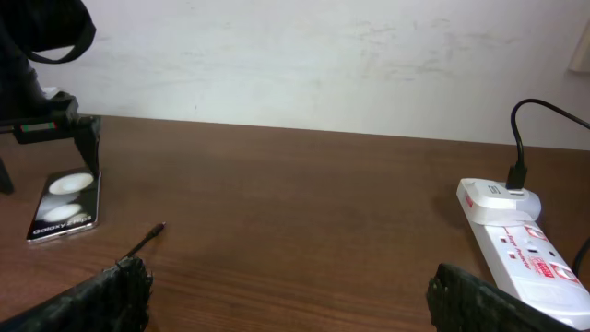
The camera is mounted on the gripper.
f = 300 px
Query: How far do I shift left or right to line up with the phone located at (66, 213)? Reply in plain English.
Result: About 295 mm left, I think.
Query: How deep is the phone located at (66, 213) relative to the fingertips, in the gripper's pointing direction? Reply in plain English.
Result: 250 mm more.
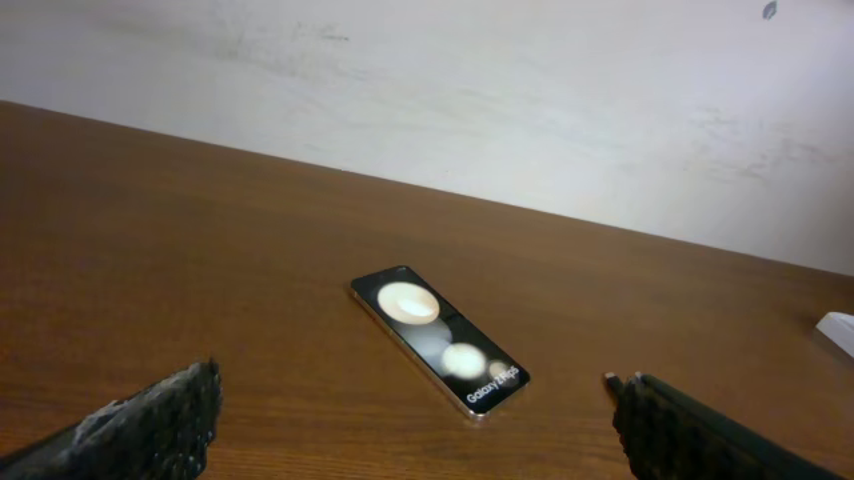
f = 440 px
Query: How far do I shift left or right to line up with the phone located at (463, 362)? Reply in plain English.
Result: About 29 mm right, I think.
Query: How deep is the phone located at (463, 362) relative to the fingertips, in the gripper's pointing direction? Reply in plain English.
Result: 196 mm more.
